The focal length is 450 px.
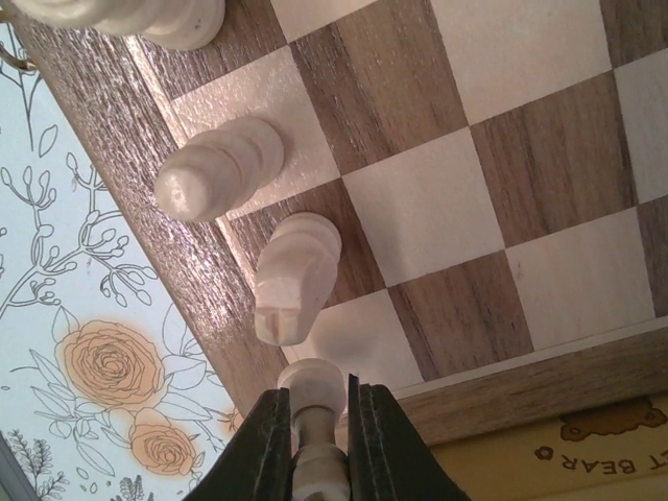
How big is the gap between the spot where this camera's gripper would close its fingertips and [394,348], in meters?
0.032

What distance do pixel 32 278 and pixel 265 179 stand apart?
105 millimetres

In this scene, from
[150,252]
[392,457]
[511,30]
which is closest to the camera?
[392,457]

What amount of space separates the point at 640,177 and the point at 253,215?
0.088 m

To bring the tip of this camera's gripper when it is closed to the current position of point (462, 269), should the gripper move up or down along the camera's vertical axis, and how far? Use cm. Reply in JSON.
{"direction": "up", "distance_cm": 3.0}

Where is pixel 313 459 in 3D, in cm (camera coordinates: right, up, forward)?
(-0.4, -3.7, 7.8)

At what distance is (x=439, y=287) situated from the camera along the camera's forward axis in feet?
0.372

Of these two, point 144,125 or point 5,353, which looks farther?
point 5,353

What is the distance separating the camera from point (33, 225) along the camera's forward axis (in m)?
0.141

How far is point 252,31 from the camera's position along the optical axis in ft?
0.310

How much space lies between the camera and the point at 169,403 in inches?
6.46

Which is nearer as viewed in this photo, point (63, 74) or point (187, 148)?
point (187, 148)

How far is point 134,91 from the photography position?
0.330 ft

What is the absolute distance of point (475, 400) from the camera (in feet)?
0.410

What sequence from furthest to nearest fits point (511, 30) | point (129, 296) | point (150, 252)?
point (129, 296) > point (150, 252) > point (511, 30)

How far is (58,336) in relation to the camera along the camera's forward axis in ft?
0.512

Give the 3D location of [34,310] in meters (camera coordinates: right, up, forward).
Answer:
(-0.105, -0.021, 0.153)

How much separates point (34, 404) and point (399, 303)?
151 millimetres

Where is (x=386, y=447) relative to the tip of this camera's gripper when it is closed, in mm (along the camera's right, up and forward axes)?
(9, 6, -29)

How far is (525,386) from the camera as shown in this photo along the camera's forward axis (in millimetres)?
122

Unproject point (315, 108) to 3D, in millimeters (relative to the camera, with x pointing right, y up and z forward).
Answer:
(-4, 32, 99)

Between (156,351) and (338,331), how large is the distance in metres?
0.075

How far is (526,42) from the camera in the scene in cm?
9.2

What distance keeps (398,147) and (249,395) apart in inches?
3.19

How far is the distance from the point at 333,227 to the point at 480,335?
0.048m

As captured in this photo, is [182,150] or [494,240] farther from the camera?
[494,240]

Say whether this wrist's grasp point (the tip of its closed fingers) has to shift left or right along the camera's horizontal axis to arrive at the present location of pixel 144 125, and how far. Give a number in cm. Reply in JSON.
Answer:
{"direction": "left", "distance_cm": 4.3}
